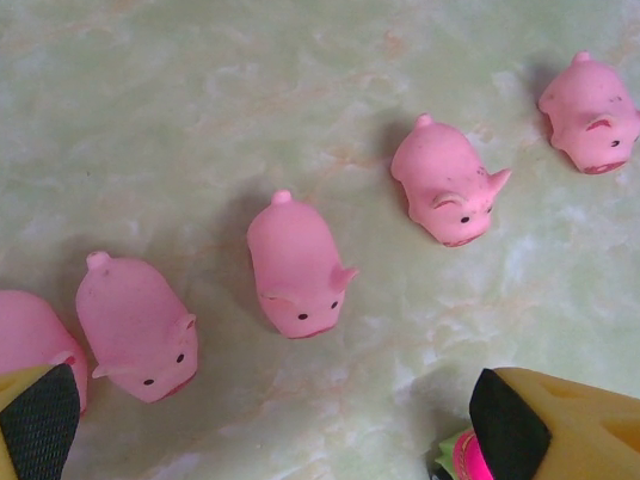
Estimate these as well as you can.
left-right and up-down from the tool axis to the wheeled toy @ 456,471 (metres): 0.056 right, 0.067 down
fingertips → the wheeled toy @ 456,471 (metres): 0.089
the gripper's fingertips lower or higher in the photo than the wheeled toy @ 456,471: higher
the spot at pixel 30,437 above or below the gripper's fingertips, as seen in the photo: below
